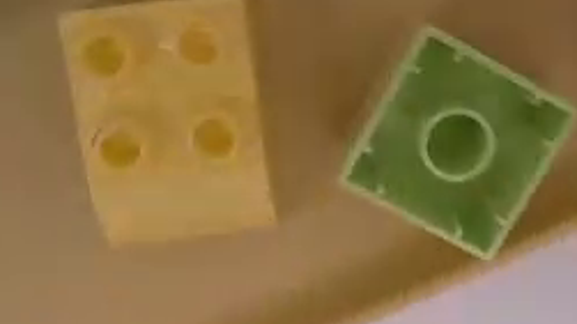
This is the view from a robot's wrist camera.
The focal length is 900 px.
If a line-scan sensor read this frame column by column starting from the left edge, which would it capture first, the small green block seen at (456, 143) or the pale yellow block seen at (168, 118)?
a: the pale yellow block
b: the small green block
-> a
In the camera's view, which way would the small green block seen at (456, 143) need to slide to line up with the pale yellow block seen at (168, 118): right or left?
a: right
b: left
-> b
